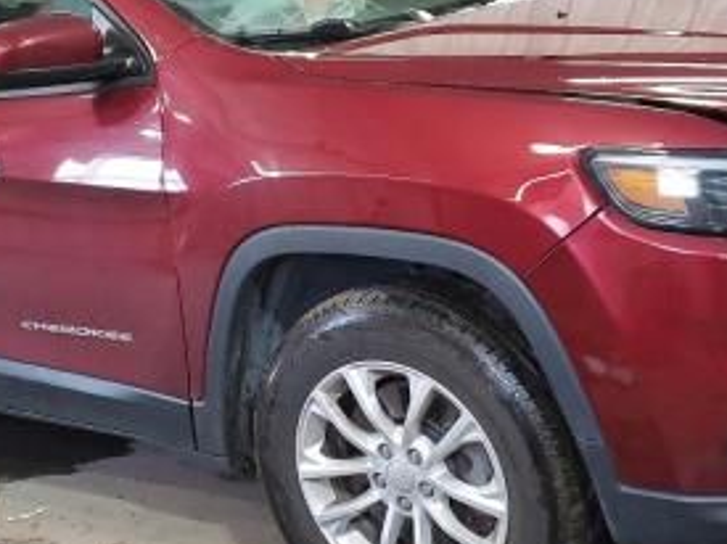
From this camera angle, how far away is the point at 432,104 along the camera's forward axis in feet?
7.66

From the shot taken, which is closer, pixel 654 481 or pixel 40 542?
pixel 654 481

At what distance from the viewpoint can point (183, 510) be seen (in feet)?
11.2

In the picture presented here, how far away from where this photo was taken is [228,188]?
2547 millimetres

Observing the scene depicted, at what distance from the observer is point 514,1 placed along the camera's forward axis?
10.2 feet

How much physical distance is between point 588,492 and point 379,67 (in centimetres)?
86

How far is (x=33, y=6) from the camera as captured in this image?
2.95 metres

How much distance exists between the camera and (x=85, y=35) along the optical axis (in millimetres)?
2644

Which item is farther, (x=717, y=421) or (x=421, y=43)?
(x=421, y=43)

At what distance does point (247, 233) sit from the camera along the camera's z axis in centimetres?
254

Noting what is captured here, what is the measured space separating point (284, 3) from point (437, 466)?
3.54 feet

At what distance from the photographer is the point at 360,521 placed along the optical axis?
8.75ft

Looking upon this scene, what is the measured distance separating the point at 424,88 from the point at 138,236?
2.35 ft

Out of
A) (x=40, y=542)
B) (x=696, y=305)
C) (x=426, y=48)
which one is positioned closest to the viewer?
(x=696, y=305)

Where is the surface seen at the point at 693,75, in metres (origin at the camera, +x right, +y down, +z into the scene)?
(0.56, -0.33, 2.26)

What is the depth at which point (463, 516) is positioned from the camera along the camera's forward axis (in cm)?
253

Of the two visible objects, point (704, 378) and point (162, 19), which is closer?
point (704, 378)

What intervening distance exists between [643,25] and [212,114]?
2.86 feet

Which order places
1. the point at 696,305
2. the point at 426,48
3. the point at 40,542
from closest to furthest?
the point at 696,305 → the point at 426,48 → the point at 40,542

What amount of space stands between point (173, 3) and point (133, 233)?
49 centimetres

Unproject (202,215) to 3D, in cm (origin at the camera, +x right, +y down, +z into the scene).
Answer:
(-32, -11, 260)

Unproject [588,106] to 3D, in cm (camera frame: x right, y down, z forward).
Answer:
(37, -27, 221)

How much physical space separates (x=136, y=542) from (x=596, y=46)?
1661mm
